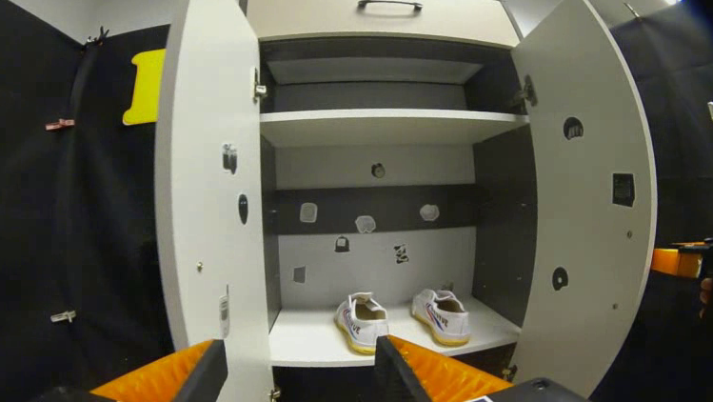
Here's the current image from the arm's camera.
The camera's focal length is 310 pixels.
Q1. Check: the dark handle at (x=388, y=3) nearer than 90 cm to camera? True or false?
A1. true

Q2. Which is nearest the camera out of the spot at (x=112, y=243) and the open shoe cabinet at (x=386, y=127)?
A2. the open shoe cabinet at (x=386, y=127)

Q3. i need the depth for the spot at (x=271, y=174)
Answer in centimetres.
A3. 62 cm

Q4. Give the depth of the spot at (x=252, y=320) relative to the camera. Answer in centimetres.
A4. 35 cm

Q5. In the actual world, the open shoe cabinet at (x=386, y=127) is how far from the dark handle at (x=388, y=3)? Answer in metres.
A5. 0.27 m

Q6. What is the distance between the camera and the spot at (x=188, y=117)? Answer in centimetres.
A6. 20 cm

